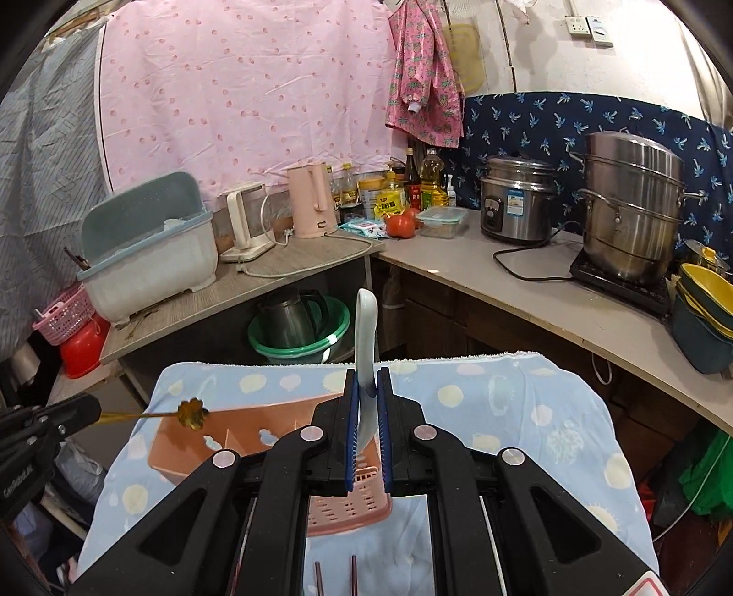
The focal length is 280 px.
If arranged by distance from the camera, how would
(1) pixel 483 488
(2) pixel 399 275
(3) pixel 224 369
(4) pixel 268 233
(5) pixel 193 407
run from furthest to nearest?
(2) pixel 399 275 → (4) pixel 268 233 → (3) pixel 224 369 → (5) pixel 193 407 → (1) pixel 483 488

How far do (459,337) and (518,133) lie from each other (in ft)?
2.57

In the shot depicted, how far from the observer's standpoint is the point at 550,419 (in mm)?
281

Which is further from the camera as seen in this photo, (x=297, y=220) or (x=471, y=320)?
(x=297, y=220)

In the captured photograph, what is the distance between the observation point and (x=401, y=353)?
1.12 meters

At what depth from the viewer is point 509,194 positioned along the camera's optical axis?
2.264 ft

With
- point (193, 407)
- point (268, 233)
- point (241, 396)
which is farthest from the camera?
point (268, 233)

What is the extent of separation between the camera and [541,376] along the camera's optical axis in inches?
13.42

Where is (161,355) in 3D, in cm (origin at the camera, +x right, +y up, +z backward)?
(-60.6, -13.7, -66.5)

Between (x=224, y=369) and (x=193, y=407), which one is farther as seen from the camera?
(x=224, y=369)

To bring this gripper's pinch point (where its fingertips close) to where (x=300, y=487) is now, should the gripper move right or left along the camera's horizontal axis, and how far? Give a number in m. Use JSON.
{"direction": "left", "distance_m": 0.018}

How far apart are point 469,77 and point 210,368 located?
1.39 m

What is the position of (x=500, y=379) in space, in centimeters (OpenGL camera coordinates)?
(18.4, -9.9, -35.7)

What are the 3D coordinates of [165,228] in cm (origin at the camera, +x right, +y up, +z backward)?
(-57.1, 22.5, -62.8)

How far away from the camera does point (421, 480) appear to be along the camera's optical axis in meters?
0.07

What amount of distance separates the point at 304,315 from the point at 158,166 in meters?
0.69

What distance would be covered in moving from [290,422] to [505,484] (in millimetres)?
193

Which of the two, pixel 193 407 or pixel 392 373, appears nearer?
pixel 193 407

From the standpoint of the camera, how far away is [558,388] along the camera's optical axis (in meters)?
0.31

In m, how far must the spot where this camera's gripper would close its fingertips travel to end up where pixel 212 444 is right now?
0.19

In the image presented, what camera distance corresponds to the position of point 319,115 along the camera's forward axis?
87.4cm

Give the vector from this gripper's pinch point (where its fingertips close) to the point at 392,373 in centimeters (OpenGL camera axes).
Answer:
(3.6, -6.2, -29.2)

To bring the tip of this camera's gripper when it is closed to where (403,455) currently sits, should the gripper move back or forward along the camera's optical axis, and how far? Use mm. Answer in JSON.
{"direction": "back", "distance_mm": 56}

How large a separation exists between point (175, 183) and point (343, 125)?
0.68 metres

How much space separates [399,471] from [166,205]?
894mm

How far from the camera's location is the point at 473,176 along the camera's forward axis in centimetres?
109.6

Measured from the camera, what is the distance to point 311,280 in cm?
93.9
